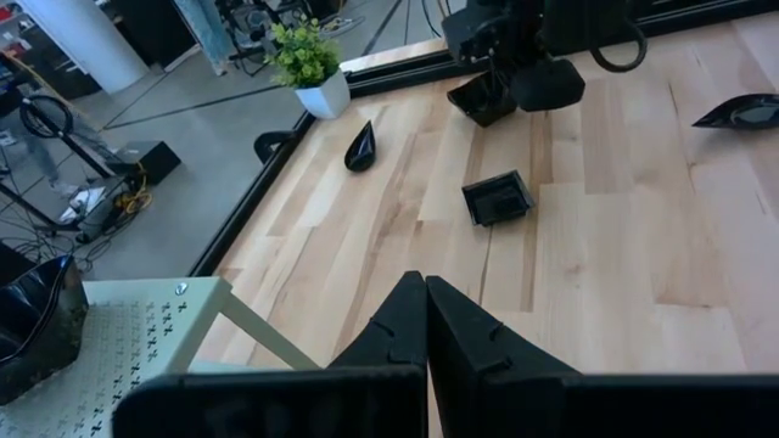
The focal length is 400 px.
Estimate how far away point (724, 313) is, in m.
0.272
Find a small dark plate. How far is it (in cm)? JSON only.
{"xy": [499, 200], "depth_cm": 41.1}
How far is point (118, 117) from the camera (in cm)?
443.7
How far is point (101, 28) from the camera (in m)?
4.253
